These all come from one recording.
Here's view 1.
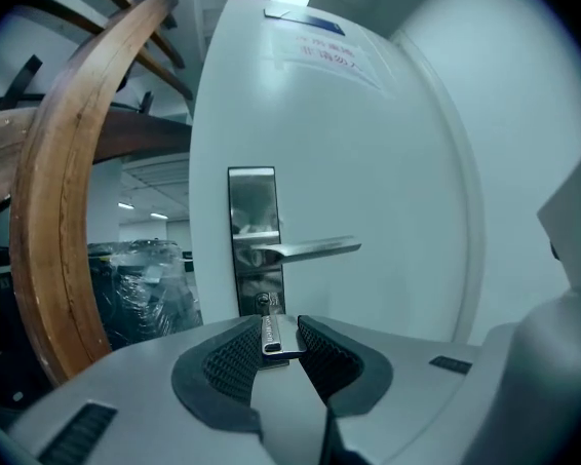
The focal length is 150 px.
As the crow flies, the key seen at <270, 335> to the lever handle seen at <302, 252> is 8.8 cm.
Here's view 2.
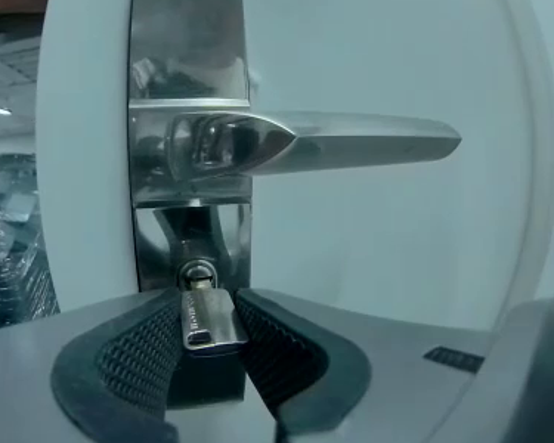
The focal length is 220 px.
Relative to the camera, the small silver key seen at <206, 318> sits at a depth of 10.2 cm.
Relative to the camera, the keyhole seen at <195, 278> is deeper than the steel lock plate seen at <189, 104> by 2.8 cm.
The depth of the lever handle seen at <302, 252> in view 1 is 16.0 cm.
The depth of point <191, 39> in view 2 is 8.1 cm.
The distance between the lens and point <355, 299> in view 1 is 25.6 cm.
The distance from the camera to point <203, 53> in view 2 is 8.5 cm.
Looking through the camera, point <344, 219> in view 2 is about 15.3 cm away.
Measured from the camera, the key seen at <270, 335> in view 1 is 9.3 cm away.
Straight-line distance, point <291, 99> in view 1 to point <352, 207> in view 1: 22.7 cm.
